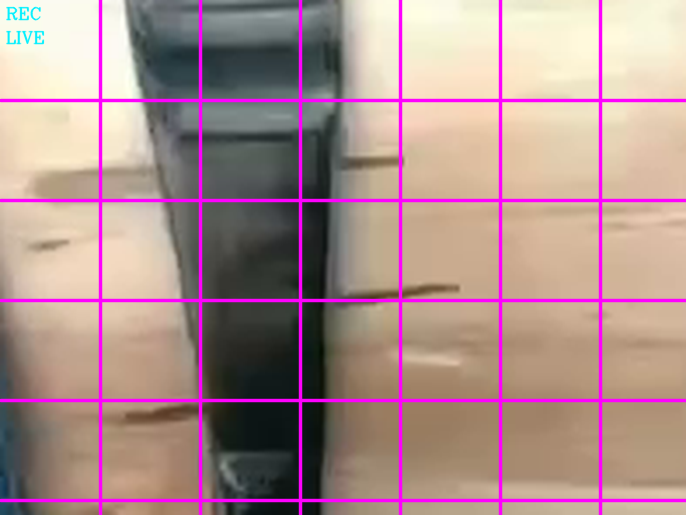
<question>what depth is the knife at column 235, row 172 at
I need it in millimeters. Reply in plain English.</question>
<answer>111 mm.</answer>
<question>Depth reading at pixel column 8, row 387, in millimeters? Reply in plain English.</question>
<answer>The camera is 113 mm from pixel column 8, row 387.</answer>
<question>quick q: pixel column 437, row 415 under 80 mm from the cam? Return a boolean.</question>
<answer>false</answer>
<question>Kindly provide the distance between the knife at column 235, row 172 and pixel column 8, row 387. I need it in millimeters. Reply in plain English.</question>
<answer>Looks like 32 mm.</answer>
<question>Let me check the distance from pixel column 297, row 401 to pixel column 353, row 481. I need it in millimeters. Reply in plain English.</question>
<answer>~11 mm</answer>
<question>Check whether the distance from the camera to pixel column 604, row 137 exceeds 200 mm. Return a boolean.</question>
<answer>false</answer>
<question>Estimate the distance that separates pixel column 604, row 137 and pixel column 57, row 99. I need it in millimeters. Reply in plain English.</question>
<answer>They're about 53 mm apart.</answer>
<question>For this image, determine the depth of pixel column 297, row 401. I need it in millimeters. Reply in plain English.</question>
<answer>Its depth is about 112 mm.</answer>
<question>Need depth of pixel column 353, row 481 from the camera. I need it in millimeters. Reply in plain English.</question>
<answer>115 mm.</answer>
